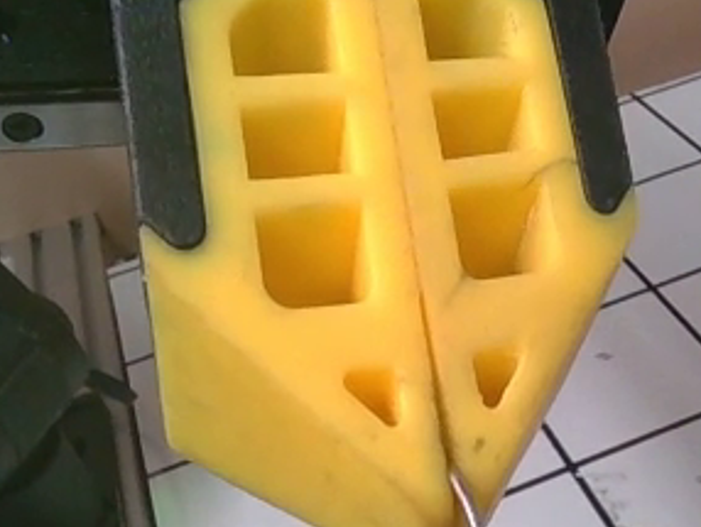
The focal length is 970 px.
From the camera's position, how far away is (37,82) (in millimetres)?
144

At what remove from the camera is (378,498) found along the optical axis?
0.303ft

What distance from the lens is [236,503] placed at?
0.482 metres

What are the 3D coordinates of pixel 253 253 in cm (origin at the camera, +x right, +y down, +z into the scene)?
(-0.9, -0.1, 9.4)

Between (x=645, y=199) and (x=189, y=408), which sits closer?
(x=189, y=408)

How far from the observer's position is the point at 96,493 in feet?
1.515

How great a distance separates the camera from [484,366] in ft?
0.317

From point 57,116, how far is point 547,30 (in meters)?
0.076

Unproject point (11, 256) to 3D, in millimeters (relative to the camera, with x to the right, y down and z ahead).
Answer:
(-241, -3, 723)

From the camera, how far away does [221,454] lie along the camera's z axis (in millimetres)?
105

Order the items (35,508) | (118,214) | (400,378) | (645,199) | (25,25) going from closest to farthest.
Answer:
1. (400,378)
2. (25,25)
3. (35,508)
4. (645,199)
5. (118,214)

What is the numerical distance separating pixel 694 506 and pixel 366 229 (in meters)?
0.374

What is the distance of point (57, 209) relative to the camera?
29.17 inches

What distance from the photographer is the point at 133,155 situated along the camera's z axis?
0.096m

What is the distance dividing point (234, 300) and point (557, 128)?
0.040m

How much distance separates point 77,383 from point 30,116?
0.295m

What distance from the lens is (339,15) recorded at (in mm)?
104

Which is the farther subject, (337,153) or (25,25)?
(25,25)

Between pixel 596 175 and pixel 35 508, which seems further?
pixel 35 508

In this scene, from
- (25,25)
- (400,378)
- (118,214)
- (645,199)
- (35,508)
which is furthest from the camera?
(118,214)

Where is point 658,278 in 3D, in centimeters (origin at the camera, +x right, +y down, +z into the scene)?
(17.8, 0.8, 55.1)

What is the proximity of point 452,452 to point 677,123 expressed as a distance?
0.638m

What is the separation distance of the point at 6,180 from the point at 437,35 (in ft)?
2.153
